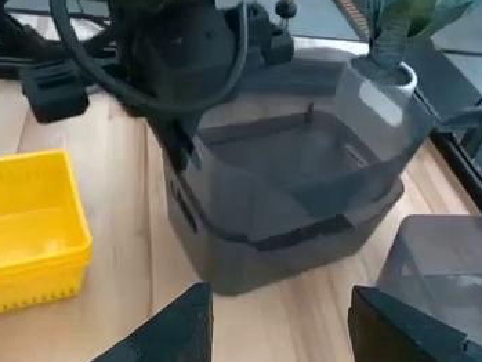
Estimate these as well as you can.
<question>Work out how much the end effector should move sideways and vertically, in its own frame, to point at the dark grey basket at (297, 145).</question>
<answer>43mm to the right and 34mm down</answer>
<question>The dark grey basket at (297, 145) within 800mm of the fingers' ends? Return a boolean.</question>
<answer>True</answer>
